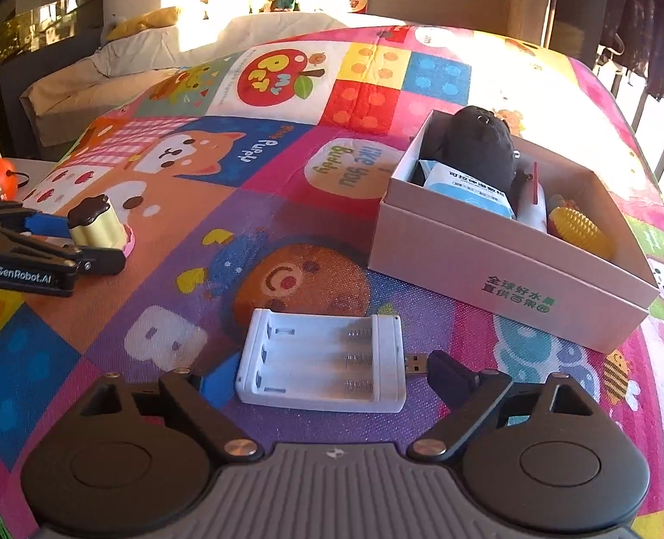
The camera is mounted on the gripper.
### For this image, determine the depth of the point at 370,350. (in mm) Use a full sentence.
The point at 370,350 sits 135 millimeters from the camera.

### What is the true 3D distance from the point at 370,350 to the point at 400,234? (in mm) Use a full sentence.
The point at 370,350 and the point at 400,234 are 79 millimeters apart.

### How far is the point at 505,156 from where the picture was taken? (in mm) Use a full sentence.
In camera coordinates, the point at 505,156 has a depth of 245 millimeters.

### Quick one: depth of the point at 230,135? (in mm) Use a full sentence.
From the lens, the point at 230,135 is about 384 millimeters away.

### Depth to the point at 465,177, please. (in mm) Use a full sentence.
The range from the camera to the point at 465,177 is 232 millimeters.

### From where this photo was taken, how far away is the point at 398,349? (in mm) Use a full sentence.
The point at 398,349 has a depth from the camera of 131 millimeters.

